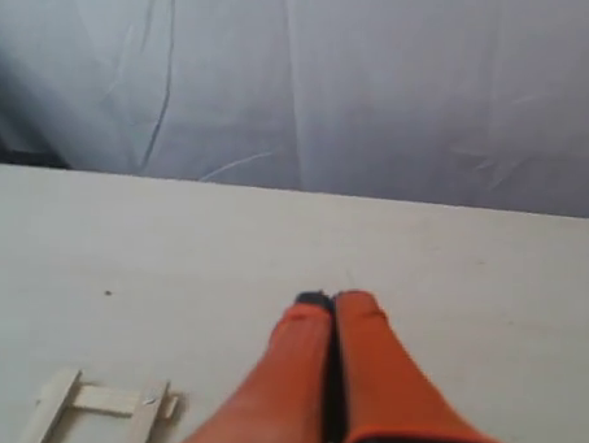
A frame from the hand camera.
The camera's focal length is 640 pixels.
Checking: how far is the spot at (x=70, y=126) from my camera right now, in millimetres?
965mm
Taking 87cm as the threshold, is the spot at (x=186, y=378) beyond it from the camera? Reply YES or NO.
NO
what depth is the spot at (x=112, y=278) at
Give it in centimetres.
64.8cm
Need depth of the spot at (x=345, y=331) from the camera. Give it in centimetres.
10.0cm
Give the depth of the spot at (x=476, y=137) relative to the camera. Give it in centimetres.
76.0cm
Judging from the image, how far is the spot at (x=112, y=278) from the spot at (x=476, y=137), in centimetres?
44.3cm
